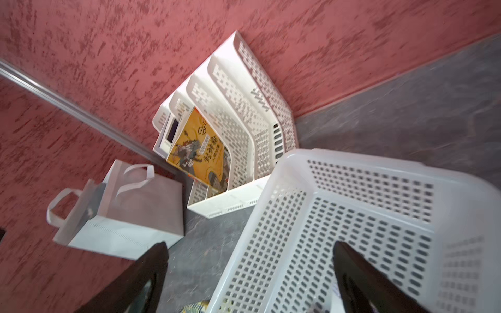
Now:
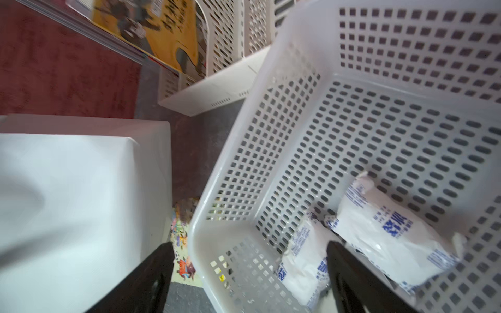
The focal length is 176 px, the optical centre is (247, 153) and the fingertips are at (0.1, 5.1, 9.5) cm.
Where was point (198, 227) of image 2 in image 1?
out of view
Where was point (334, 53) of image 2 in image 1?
[312, 180]
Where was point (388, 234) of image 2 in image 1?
out of view
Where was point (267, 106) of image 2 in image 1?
[269, 214]
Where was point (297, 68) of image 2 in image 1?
[288, 189]
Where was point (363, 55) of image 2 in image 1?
[330, 183]
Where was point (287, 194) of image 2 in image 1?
[289, 295]
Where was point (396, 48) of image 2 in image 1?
[350, 183]
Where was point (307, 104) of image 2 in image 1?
[299, 213]
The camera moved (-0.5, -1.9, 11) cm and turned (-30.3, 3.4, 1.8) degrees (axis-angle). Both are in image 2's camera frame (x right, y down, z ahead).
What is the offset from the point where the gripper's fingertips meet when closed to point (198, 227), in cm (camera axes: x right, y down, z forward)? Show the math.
In image 1: out of view, so can't triangulate
Depth: about 25.4 cm
Right of the camera: about -7.1 cm
Down from the camera: about 10.0 cm
From the fingertips = (right, down, depth) - fingertips = (-7.1, 10.0, 25.4) - (0.1, 5.1, 9.5) = (-7.2, 4.9, 15.9) cm
Would the fingertips close on that exact spot? no
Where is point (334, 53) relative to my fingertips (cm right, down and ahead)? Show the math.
In image 1: (312, 180)
Lens distortion: small
With the camera's turn undone = (312, 180) rotated by (30.3, -3.4, -1.8) degrees = (303, 82)
Disparity in x = 303 - 334 = -31 px
Pixels from centre = 303 - 247 = 56 px
Depth = (focal length * move right - pixels from centre * move ahead) / disparity = (176 * (-0.5) - 56 * 11) / (-31) = (-88 - 616) / (-31) = -704 / (-31) = 22.7 cm
Right of the camera: about 11.2 cm
Down from the camera: about -12.1 cm
From the fingertips = (right, down, depth) - fingertips = (11.2, -12.1, 22.7) - (0.1, 5.1, 9.5) = (11.1, -17.2, 13.2) cm
Would the fingertips close on that exact spot? no
